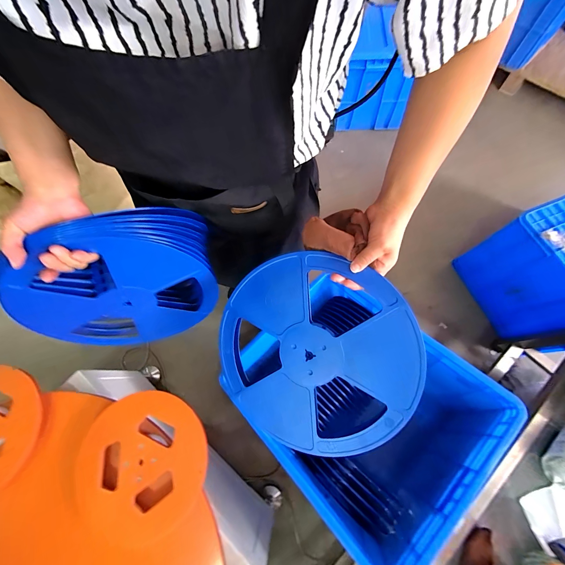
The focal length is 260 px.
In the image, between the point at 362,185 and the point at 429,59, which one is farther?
the point at 362,185

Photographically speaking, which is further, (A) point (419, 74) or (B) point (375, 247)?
(B) point (375, 247)

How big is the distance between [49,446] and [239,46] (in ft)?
2.696

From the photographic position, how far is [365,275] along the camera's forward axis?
387mm

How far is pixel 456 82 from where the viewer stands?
0.275m

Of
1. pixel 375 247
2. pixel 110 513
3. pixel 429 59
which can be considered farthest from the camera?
pixel 110 513

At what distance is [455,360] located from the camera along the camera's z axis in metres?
0.666

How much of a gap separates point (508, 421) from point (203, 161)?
78.3 centimetres

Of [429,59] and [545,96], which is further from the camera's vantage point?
[545,96]

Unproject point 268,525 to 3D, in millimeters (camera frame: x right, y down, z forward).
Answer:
(-41, 702, 754)

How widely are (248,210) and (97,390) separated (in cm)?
70.9

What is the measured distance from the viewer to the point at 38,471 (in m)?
0.551

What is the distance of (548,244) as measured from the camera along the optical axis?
0.805m

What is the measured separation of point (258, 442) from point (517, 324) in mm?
1086

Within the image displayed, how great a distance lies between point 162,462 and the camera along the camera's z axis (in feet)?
1.789

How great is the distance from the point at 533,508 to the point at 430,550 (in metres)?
0.242

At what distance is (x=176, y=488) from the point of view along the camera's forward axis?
1.738 feet

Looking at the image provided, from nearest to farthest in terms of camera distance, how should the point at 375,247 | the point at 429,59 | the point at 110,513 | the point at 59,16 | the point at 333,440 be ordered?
the point at 59,16 < the point at 429,59 < the point at 375,247 < the point at 333,440 < the point at 110,513

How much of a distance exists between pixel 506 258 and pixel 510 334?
0.982 feet

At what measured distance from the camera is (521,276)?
893mm

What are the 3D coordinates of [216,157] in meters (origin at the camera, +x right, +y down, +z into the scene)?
(-0.065, -0.123, 0.258)

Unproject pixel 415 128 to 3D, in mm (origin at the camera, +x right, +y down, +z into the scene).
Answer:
(164, -190, 323)

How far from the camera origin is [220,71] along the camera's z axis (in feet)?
0.612
